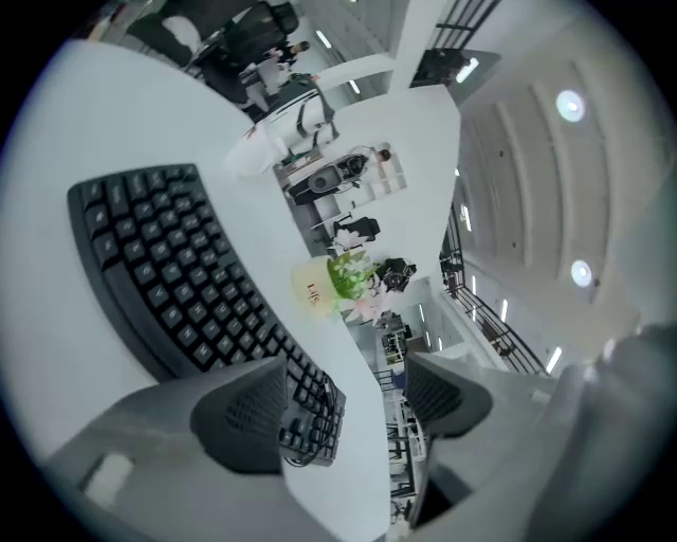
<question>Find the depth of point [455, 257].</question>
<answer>About 172 in.</answer>
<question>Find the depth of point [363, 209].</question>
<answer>About 109 in.</answer>
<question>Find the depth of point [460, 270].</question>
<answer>About 180 in.</answer>
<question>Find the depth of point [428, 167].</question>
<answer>About 93 in.</answer>
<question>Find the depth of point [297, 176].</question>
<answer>About 92 in.</answer>
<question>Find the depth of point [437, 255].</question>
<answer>About 120 in.</answer>
